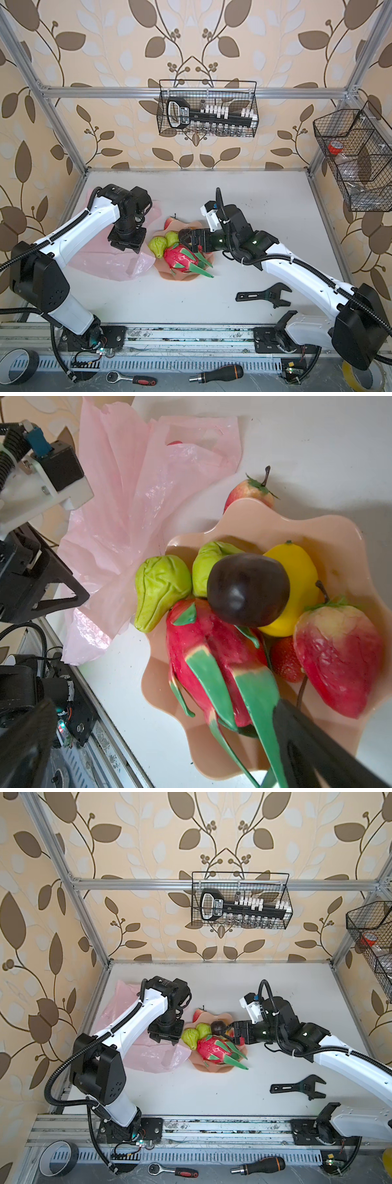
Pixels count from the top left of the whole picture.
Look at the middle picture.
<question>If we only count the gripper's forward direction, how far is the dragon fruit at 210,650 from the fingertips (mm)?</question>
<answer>82 mm</answer>
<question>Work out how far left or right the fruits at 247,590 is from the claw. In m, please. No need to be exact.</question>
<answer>right 0.06 m</answer>
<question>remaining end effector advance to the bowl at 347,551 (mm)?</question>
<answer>109 mm</answer>
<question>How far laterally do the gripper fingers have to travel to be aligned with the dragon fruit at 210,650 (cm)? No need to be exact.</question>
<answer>right 4 cm</answer>
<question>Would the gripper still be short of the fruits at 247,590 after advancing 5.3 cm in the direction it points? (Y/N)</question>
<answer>Y</answer>
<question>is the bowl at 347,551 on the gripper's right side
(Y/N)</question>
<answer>Y</answer>
